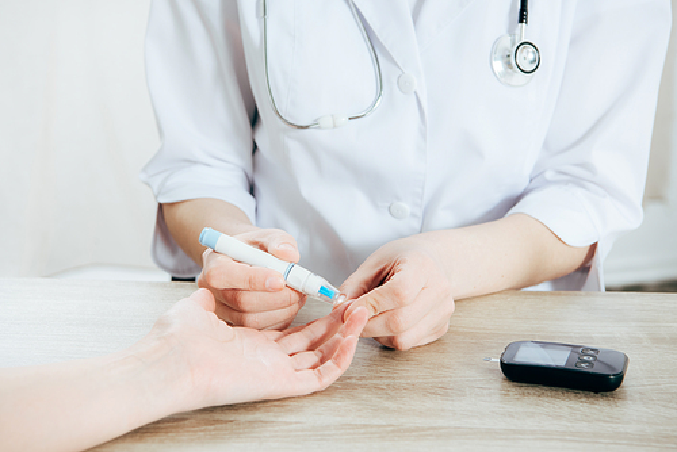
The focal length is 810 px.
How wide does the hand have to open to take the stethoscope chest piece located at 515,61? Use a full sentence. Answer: Edge to edge, the stethoscope chest piece located at 515,61 spans 4.5cm.
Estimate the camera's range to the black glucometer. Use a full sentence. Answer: The camera depth at the black glucometer is 52.1cm.
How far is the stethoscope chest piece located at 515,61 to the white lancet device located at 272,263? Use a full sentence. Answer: Measured in 3D, the distance from the stethoscope chest piece located at 515,61 to the white lancet device located at 272,263 is 27.9cm.
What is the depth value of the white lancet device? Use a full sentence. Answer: The distance between the lens and the white lancet device is 58.6cm.
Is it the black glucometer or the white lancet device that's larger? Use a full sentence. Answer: Judging true size, the larger of the black glucometer and the white lancet device is the white lancet device.
